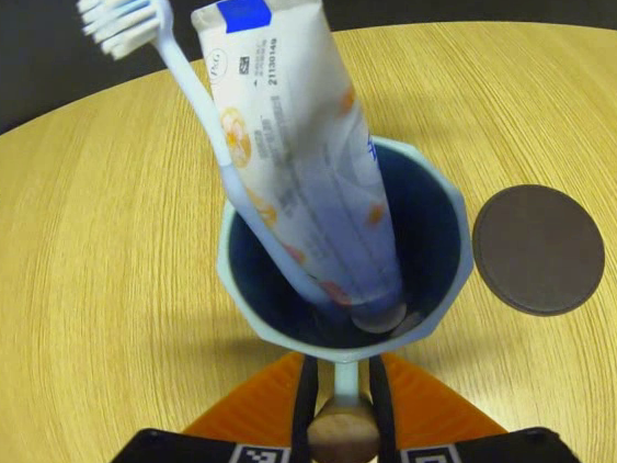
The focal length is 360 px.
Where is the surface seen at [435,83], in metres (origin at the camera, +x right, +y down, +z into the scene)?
(0.121, -0.159, 0.292)

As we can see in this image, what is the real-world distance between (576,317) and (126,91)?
51.5 cm

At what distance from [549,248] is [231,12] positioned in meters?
0.256

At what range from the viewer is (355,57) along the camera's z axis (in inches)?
12.48

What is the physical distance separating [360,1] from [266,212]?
0.285m

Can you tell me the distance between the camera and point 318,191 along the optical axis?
0.309 ft

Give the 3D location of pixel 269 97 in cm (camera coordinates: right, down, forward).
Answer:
(-1.0, -3.6, 7.9)

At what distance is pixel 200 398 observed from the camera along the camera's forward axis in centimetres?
21.2

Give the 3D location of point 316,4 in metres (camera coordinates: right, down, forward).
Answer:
(0.001, -0.060, 0.067)

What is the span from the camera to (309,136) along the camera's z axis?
0.278 feet

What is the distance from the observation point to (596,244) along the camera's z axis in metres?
0.207

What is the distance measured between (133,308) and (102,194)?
0.132 m

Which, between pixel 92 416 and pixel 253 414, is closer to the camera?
pixel 253 414

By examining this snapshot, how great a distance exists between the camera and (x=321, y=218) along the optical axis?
0.326 ft

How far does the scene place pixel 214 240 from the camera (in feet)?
0.848

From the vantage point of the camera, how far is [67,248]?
0.276 m

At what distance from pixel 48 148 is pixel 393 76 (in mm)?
417

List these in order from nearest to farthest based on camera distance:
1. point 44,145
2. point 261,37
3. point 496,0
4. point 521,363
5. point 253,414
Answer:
point 261,37 < point 253,414 < point 521,363 < point 496,0 < point 44,145

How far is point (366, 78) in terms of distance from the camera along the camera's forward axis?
0.303 metres

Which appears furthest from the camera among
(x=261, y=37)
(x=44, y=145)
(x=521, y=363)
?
(x=44, y=145)

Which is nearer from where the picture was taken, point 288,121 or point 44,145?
point 288,121

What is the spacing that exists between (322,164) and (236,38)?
0.043 metres
